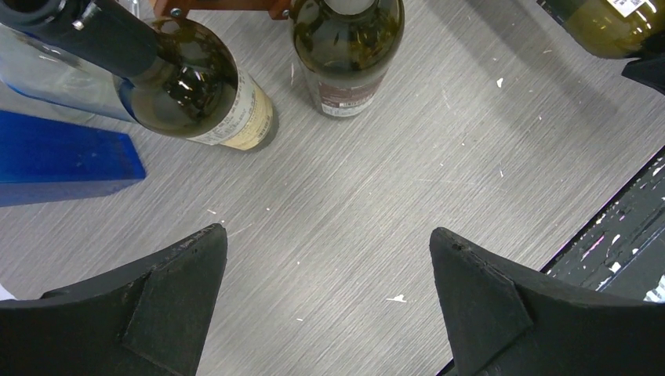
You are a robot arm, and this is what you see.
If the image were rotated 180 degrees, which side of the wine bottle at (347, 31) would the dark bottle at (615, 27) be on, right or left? left
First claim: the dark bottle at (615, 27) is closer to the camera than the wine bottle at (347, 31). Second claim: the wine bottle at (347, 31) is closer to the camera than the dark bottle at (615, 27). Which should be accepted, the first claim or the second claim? the second claim
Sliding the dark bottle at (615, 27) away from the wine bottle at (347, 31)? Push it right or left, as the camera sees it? right
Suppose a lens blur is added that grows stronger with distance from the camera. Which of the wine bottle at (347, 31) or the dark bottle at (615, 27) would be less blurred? the wine bottle
